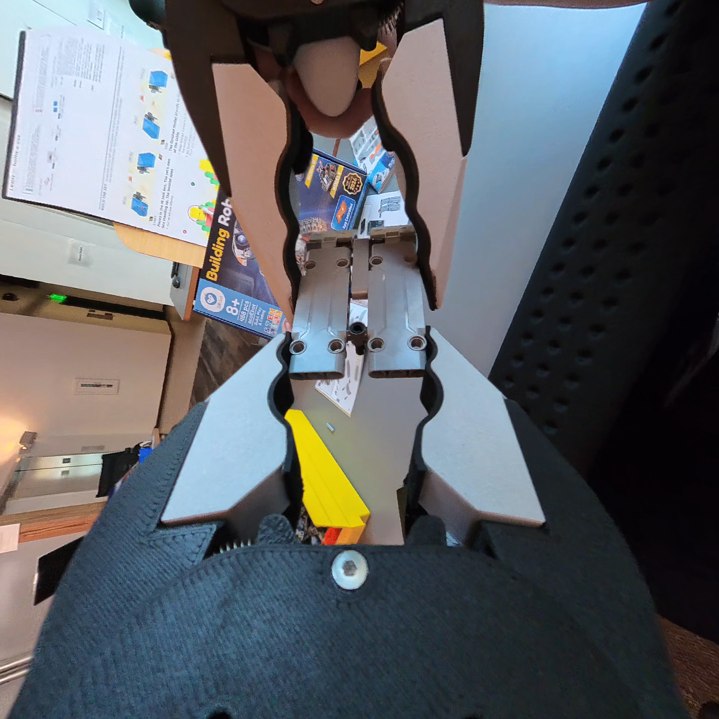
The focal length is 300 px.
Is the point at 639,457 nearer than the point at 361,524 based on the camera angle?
Yes

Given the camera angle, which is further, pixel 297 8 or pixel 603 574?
pixel 297 8

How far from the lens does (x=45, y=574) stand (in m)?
1.690

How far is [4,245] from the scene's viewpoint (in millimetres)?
3202

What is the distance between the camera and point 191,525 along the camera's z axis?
61 millimetres

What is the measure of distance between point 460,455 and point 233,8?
14.9cm

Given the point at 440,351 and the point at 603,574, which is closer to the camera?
the point at 603,574

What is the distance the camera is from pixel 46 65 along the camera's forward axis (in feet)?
1.633

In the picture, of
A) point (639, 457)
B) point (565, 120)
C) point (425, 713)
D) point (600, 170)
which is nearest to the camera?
point (425, 713)

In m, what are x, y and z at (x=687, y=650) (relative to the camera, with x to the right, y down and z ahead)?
(0.711, 0.630, 0.653)

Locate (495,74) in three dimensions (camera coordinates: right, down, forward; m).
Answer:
(0.160, -0.333, 0.353)

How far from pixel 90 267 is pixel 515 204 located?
4866 millimetres

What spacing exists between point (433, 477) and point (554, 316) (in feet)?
0.836

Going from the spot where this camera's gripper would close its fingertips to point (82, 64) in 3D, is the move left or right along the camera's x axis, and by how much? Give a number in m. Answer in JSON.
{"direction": "left", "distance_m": 0.443}

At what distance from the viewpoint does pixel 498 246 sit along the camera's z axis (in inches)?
13.00

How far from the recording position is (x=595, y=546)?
56 mm

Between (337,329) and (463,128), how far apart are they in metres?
0.088

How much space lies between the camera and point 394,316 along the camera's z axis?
0.422 ft

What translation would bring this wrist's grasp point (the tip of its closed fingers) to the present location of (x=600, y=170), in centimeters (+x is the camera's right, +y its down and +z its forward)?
(19.8, -14.0, 9.4)

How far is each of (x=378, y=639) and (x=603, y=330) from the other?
0.907 ft

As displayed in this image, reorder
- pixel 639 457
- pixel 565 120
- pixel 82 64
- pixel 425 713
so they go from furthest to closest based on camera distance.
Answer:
1. pixel 82 64
2. pixel 639 457
3. pixel 565 120
4. pixel 425 713

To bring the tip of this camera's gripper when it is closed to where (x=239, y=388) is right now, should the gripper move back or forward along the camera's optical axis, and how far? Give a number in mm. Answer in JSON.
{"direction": "back", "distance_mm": 56}

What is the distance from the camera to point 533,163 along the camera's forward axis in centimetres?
31.0

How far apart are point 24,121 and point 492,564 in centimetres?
87.6

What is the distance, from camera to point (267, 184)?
0.119 metres

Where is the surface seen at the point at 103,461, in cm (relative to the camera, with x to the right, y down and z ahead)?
(-254.1, 101.0, 299.5)

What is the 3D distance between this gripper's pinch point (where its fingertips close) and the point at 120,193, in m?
0.614
